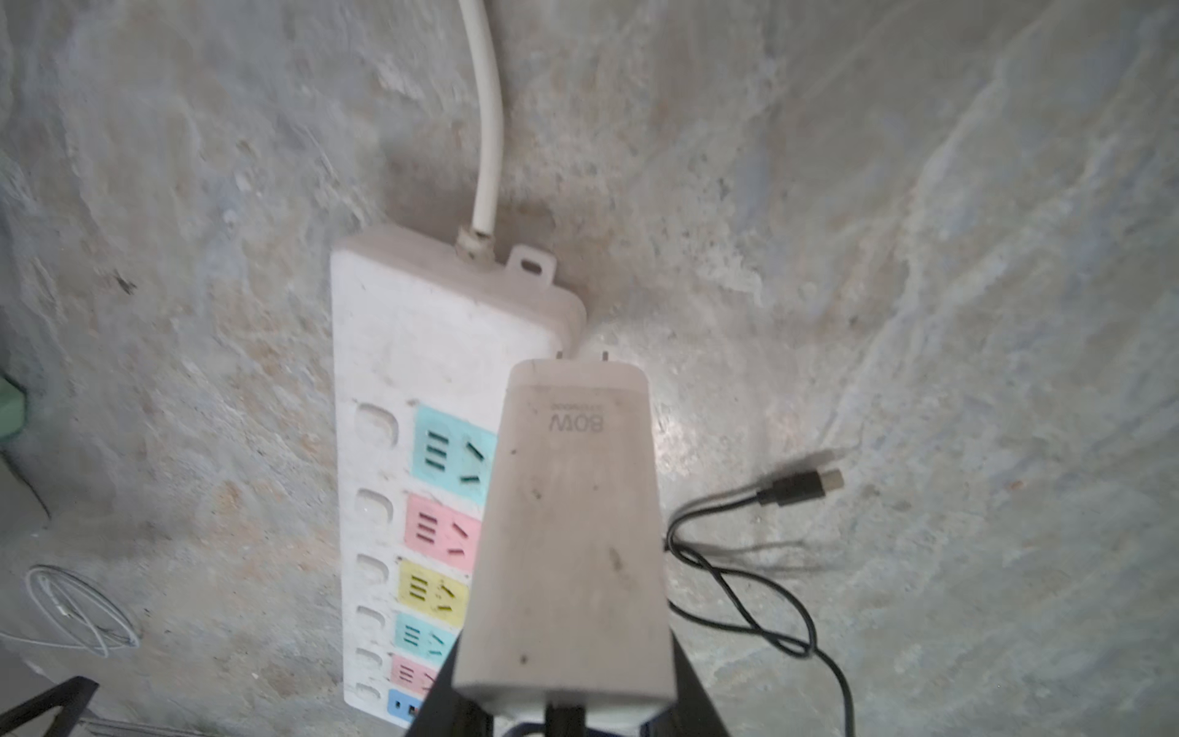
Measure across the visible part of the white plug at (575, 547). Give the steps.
Physical size ≈ 3.3 cm
Endpoints: (477, 547), (662, 547)
Size in pixels = 662 − 477 = 185 px
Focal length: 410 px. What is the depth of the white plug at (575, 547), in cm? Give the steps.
Distance = focal length × physical size / size in pixels = 410 × 3.3 / 185 = 7.3 cm
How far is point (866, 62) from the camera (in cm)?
10.6
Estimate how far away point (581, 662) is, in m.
0.064
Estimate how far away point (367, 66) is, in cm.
13.0
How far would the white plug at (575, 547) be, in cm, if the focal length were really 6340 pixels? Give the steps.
Distance = focal length × physical size / size in pixels = 6340 × 3.3 / 185 = 113.1 cm
